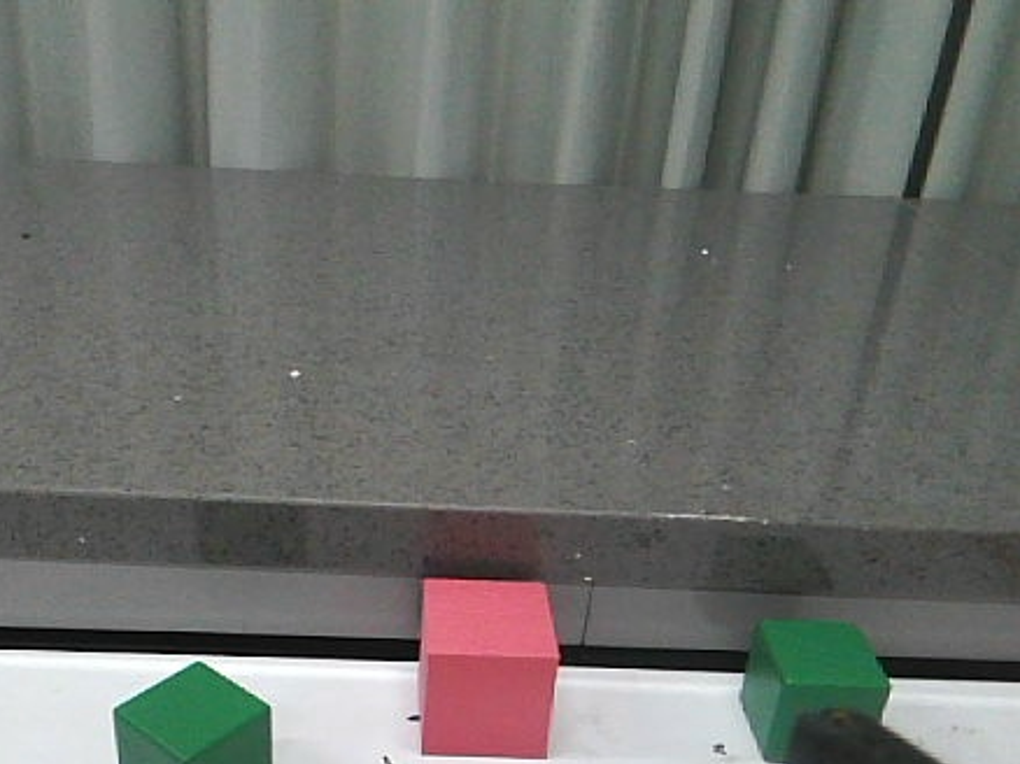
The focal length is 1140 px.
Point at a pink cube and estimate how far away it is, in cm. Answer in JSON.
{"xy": [487, 669], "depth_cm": 50.8}
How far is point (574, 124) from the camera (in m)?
1.076
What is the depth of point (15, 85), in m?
1.097
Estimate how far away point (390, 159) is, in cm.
111.7
